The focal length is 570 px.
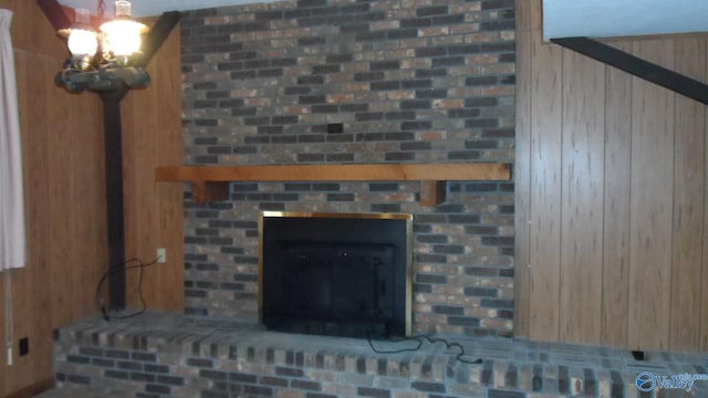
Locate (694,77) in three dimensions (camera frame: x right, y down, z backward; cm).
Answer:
(185, -66, -313)

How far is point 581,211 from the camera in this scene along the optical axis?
10.9ft

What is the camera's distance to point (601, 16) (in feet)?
9.27

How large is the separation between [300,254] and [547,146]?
1.63 metres

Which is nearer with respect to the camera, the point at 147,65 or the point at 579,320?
the point at 579,320

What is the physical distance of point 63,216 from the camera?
3803 mm

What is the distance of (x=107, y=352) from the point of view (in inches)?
142

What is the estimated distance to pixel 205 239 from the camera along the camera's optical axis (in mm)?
3932

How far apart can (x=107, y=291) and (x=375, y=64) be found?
2.47 m

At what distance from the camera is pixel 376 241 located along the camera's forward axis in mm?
3555

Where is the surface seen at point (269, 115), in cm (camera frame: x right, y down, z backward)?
(-56, -55, -378)

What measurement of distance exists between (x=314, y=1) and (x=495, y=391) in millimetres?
2549

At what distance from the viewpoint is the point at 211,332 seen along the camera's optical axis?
11.8ft

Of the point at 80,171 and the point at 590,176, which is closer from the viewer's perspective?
the point at 590,176

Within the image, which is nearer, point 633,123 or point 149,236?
point 633,123

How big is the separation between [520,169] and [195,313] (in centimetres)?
235

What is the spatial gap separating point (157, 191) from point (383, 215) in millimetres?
1664

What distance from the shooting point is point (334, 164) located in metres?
3.61

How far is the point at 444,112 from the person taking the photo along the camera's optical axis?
3.44 m

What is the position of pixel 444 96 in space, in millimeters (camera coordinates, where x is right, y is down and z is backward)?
(540, -613, -3441)

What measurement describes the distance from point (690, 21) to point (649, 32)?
9.2 inches
